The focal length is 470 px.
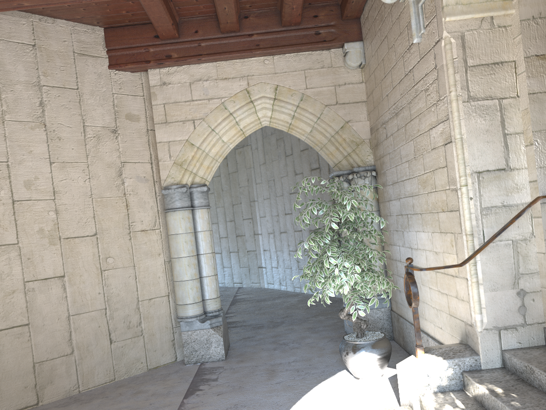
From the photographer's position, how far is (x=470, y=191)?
2716 millimetres

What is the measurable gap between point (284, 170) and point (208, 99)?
3908mm

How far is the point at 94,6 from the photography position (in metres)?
4.10

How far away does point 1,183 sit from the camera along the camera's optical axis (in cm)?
385

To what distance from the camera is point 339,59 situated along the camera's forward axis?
470cm

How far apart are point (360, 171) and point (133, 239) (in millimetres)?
2325

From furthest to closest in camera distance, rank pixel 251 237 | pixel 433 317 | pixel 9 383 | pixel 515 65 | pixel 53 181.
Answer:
pixel 251 237 > pixel 53 181 > pixel 9 383 > pixel 433 317 > pixel 515 65

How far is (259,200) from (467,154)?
6.90m

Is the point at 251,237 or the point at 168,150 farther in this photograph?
the point at 251,237

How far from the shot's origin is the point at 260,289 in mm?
9453

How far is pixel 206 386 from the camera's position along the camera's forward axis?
3937 millimetres

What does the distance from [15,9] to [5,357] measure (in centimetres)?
262

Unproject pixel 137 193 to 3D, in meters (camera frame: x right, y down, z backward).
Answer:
(-1.33, -0.33, -4.65)

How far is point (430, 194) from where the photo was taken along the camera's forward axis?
127 inches

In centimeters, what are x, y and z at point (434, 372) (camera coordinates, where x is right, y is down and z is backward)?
(93, 84, -272)

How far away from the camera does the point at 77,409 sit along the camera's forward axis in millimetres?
3731

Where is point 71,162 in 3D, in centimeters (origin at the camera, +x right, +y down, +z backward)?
(-181, -58, -425)

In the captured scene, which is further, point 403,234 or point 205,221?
point 205,221

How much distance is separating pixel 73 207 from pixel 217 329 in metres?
1.77

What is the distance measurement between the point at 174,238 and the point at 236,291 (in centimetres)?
506

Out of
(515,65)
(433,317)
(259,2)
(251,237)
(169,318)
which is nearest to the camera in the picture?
(515,65)

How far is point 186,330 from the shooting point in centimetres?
463

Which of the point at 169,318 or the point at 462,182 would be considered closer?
the point at 462,182
